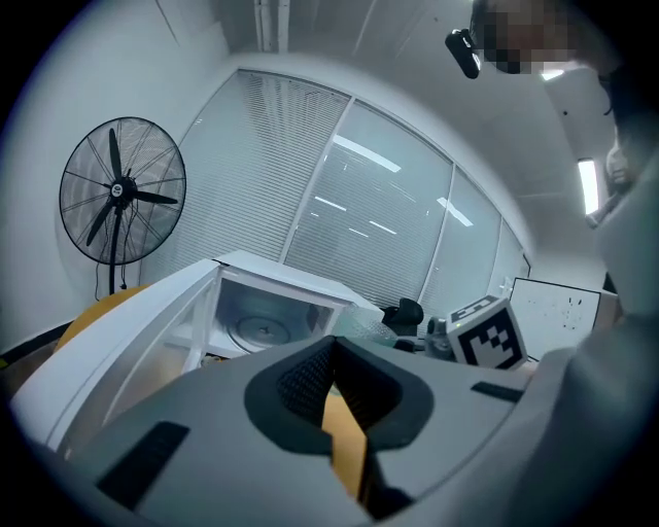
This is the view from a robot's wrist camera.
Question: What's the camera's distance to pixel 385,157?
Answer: 101.6cm

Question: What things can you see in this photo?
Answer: Fan, microwave, window blinds, patterned cube, whiteboard, gripper, person

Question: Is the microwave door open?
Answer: Yes, it's open.

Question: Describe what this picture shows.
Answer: A gripper's wide-angle camera looks toward an open white microwave in a room with a black fan, large windows with blinds, and a person at the upper right.

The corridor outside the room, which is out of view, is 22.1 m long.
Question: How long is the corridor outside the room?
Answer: The corridor is 22.1 m long.

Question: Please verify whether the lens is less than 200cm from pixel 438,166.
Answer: yes

